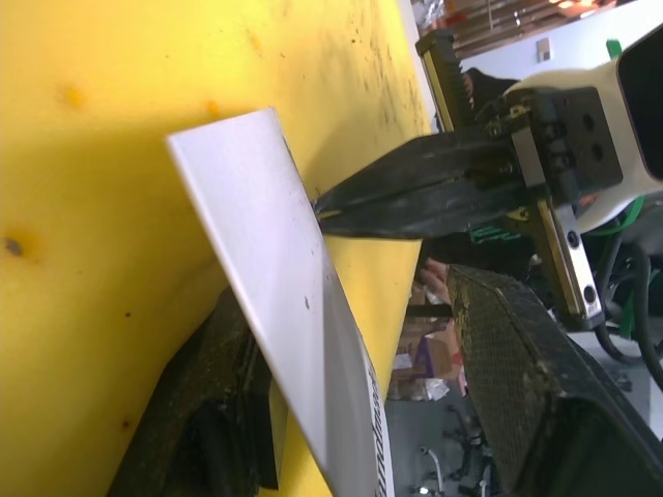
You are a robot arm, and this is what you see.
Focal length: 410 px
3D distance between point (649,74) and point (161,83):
13.1 cm.
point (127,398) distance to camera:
6.4 cm.
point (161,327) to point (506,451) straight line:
6.2 cm.
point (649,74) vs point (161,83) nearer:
Point (161,83).
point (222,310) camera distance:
7.5 cm.
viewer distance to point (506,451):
6.8 cm.
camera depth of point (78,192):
6.1 cm.
